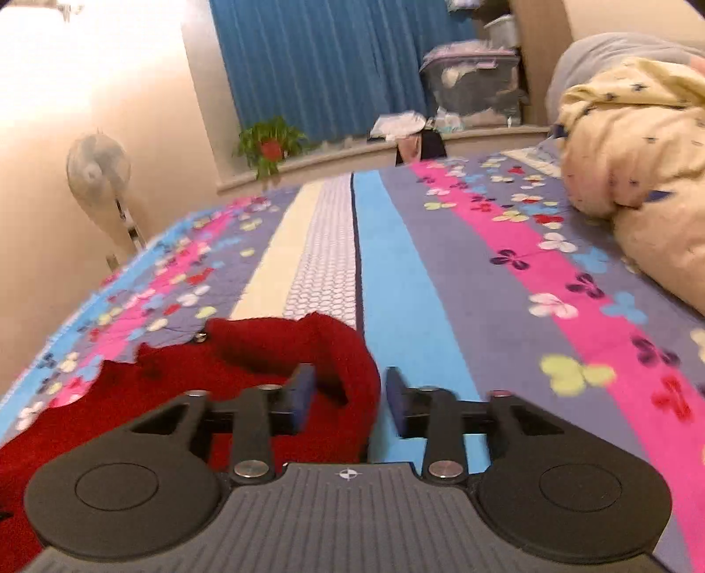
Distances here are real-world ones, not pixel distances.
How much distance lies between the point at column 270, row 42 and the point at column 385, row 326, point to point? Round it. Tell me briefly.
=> About 2.38 m, straight-line.
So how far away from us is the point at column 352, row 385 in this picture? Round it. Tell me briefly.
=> Somewhere near 0.23 m.
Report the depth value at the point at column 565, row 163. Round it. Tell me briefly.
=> Somewhere near 0.42 m.
